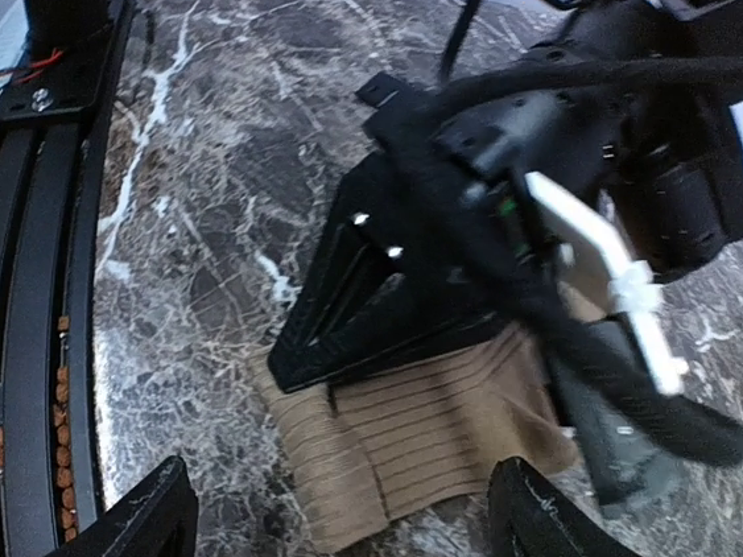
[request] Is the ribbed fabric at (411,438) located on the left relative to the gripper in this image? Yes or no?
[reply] no
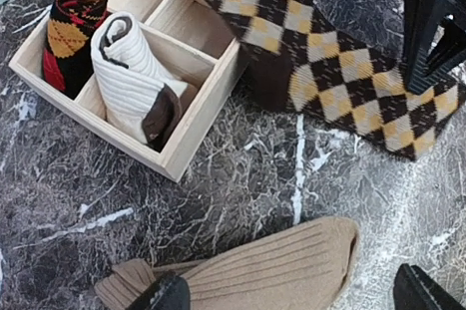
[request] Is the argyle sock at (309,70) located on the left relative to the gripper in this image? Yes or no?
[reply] no
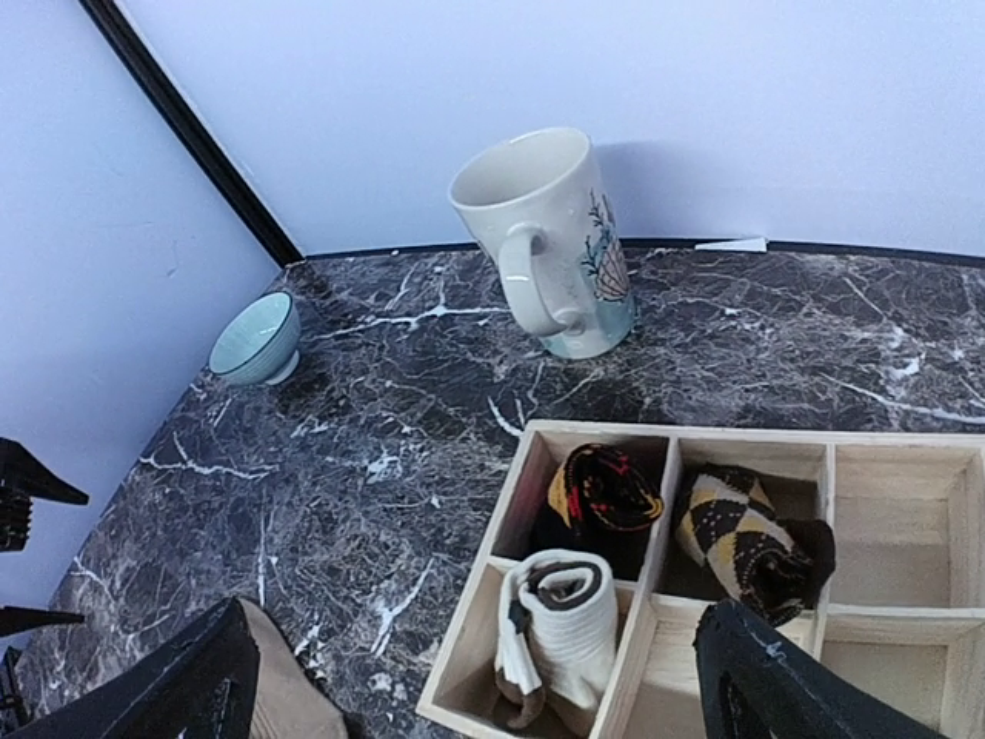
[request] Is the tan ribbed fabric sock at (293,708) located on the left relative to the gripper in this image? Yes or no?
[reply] yes
